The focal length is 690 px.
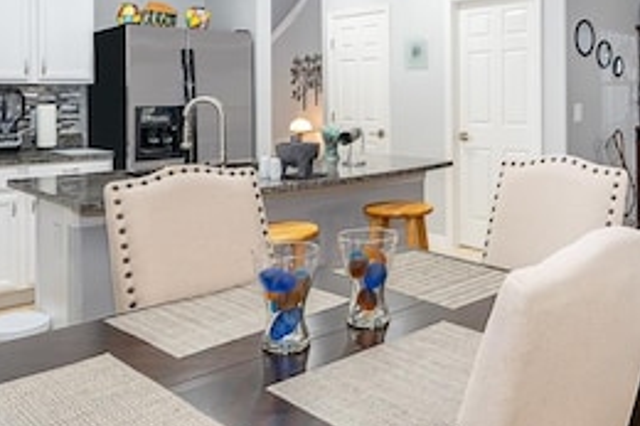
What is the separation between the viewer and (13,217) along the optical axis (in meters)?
4.49

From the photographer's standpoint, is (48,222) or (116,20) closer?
(48,222)

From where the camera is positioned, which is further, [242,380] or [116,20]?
[116,20]

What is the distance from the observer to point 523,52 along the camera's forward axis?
5.02 meters

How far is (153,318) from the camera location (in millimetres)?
1756

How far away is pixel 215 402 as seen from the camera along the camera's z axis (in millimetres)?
1292

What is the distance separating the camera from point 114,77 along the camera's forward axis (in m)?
4.80

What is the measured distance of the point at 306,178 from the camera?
3253mm

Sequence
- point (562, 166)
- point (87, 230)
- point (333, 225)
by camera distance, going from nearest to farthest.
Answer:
1. point (562, 166)
2. point (87, 230)
3. point (333, 225)

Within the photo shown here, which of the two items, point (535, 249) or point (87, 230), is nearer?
point (535, 249)

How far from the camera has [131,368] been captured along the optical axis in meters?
1.46

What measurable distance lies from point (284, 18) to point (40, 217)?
5038 millimetres

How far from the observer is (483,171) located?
18.0ft

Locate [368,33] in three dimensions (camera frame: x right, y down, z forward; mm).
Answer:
(459, -1684, 6287)

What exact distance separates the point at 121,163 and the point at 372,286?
3600mm

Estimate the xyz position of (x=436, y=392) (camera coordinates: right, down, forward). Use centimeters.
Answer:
(21, 31, 126)

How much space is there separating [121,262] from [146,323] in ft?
1.00

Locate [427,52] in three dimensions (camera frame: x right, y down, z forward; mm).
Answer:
(926, -1375, 5731)

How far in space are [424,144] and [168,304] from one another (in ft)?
14.3

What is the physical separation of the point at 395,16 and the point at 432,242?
2033 millimetres

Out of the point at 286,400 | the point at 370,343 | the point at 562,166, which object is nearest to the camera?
the point at 286,400

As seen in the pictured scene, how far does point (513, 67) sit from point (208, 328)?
4106 millimetres

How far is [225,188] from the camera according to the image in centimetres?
213
